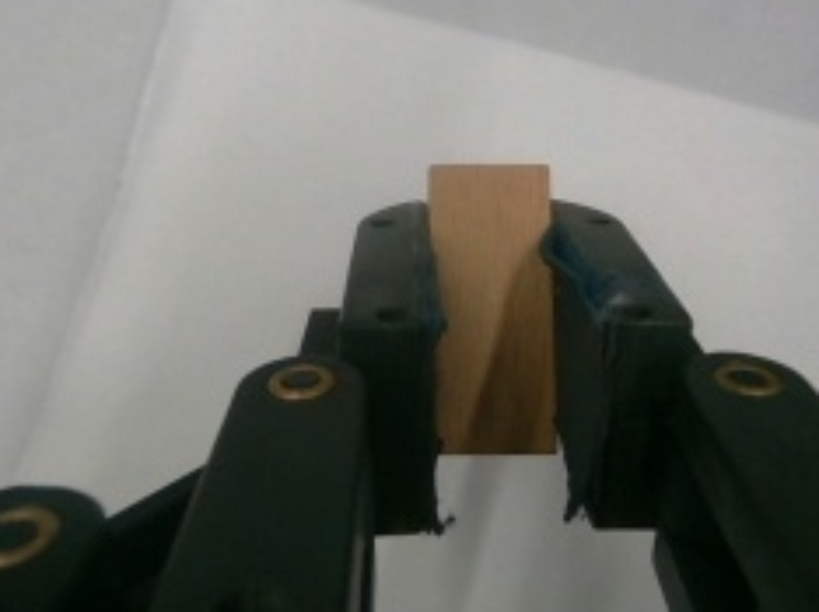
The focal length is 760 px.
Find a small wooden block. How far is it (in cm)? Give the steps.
Pixel: (495, 306)
Endpoints: (489, 164), (495, 451)
Size in the image = √((495 − 489)² + (451 − 164)²) = 287 px
Physical size ≈ 3.9 cm
Distance from the camera = focal length × physical size ÷ size in the image = 760 × 3.9 ÷ 287 = 10.3 cm
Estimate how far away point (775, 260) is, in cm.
13.7
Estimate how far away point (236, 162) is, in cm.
14.2
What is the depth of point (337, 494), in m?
0.062
